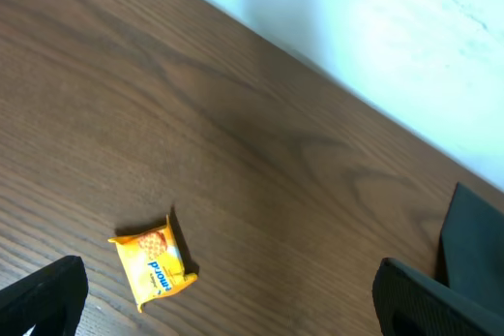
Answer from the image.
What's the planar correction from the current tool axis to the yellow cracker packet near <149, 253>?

Left 2.9in, down 5.3in.

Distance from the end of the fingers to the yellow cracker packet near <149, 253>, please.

About 8.6in.

